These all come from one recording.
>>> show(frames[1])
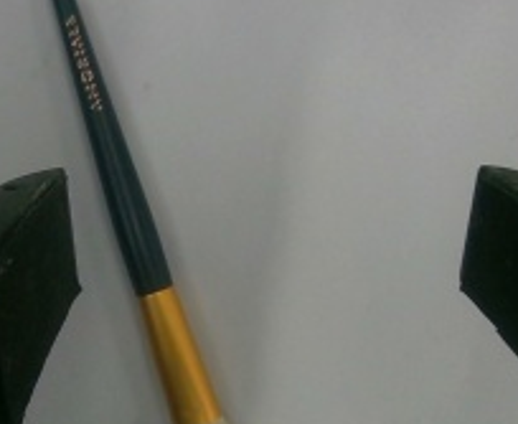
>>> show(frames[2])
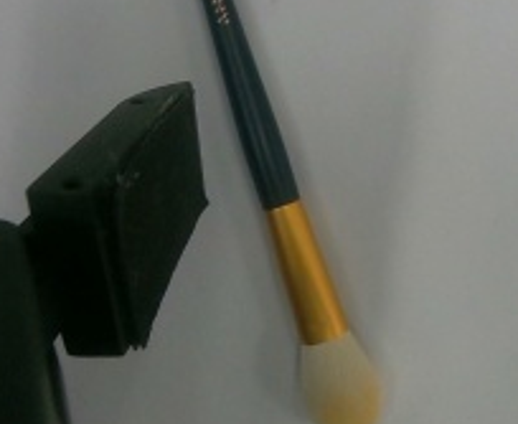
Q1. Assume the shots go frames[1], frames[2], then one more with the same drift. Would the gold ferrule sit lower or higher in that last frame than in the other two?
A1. Higher

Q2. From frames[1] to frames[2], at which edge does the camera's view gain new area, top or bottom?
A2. Bottom

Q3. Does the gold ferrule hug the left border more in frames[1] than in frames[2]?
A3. Yes

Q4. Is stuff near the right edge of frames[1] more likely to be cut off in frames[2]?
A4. Yes

